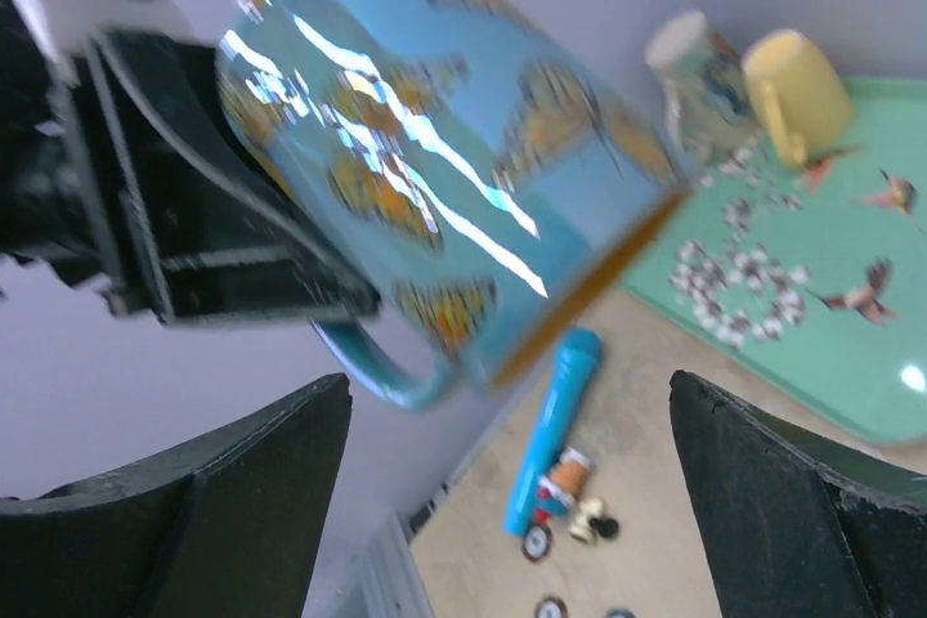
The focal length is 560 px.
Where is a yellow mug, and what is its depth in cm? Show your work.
Position in the image: (798, 95)
Edges: (766, 37), (825, 147)
Size in the image = sqrt((825 - 766)**2 + (147 - 37)**2) = 125 px
True size ~ 12.3 cm
Distance = focal length * true size / size in the image = 560 * 12.3 / 125 = 55.1 cm
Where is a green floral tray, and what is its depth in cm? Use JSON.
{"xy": [851, 269], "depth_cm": 47.8}
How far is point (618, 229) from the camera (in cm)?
12.3
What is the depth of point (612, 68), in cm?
66.4
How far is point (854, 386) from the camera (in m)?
0.43
